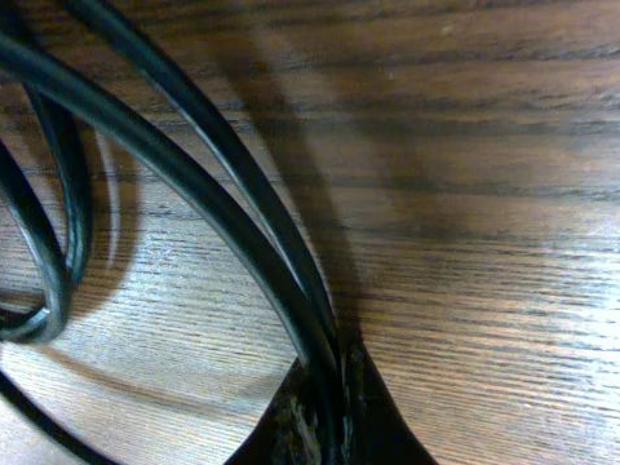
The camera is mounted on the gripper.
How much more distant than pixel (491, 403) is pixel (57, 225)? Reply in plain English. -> Estimated 2.7 centimeters.
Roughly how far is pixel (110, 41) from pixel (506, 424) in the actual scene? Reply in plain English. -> Close to 11.4 centimeters.
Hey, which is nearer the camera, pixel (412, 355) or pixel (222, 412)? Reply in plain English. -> Pixel (412, 355), I think.
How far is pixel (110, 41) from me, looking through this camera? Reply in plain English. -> The camera is 8.1 centimeters from pixel (110, 41).
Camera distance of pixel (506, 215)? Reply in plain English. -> Its depth is about 7.1 centimeters.
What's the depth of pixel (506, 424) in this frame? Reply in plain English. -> 9.0 centimeters.
